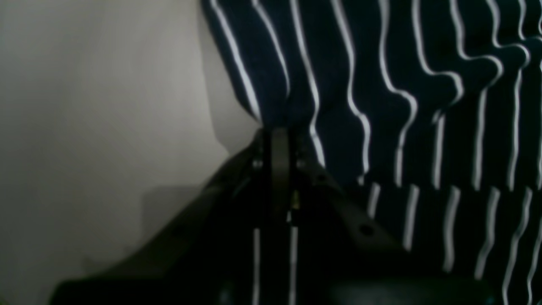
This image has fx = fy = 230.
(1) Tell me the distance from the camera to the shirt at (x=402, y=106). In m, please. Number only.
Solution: 0.151
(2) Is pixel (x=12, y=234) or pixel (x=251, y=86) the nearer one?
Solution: pixel (x=251, y=86)
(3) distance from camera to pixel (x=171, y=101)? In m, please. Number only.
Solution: 0.156
